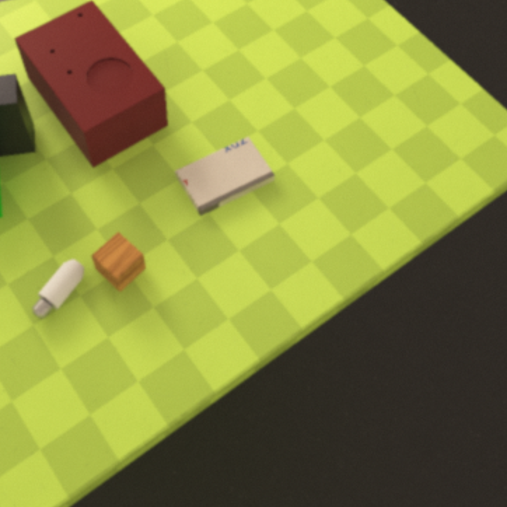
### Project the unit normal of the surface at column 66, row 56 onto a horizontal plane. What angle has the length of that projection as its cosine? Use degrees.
90

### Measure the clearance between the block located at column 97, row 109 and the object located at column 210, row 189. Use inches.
2.0

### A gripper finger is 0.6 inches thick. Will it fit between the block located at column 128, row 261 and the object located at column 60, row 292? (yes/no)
no

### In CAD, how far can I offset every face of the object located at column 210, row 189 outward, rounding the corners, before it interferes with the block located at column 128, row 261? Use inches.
2.6

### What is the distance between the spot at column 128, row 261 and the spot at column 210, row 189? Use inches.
4.1

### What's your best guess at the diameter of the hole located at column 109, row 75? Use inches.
1.6

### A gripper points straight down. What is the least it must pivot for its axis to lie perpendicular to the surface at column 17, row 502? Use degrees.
0

